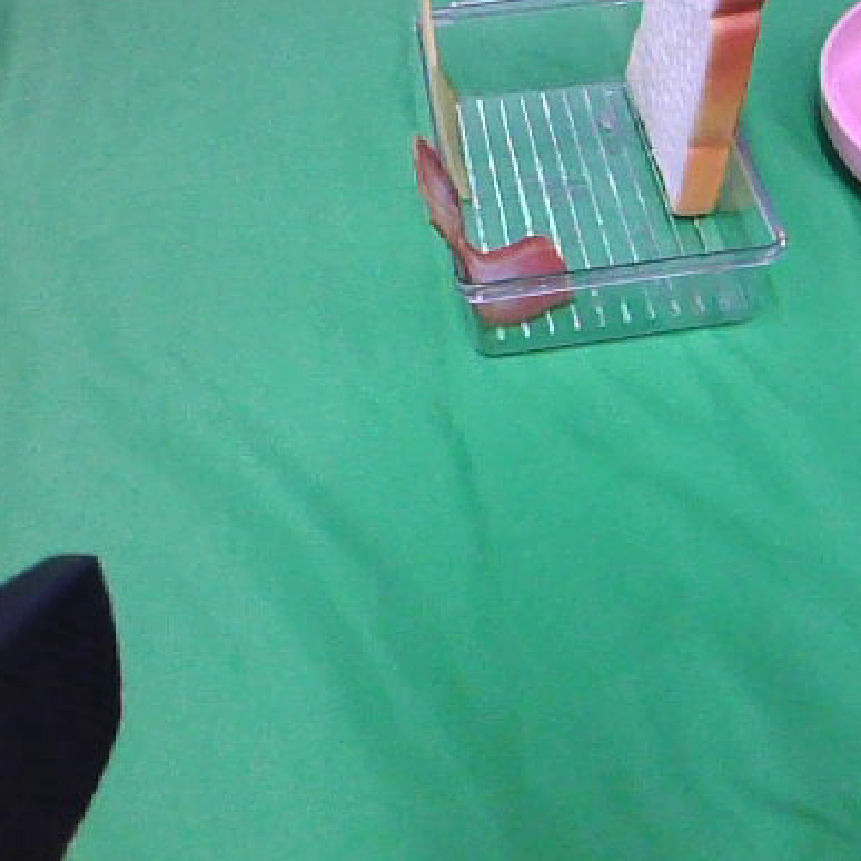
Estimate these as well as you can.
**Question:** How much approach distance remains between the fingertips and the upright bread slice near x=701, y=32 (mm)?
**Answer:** Estimated 363 mm.

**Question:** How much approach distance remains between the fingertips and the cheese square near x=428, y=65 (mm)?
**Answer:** Estimated 404 mm.

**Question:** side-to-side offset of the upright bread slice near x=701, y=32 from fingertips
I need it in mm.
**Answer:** It's 66 mm right.

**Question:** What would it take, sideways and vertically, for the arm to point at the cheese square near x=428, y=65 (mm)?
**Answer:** 50 mm left and 11 mm up to line up with the cheese square near x=428, y=65.

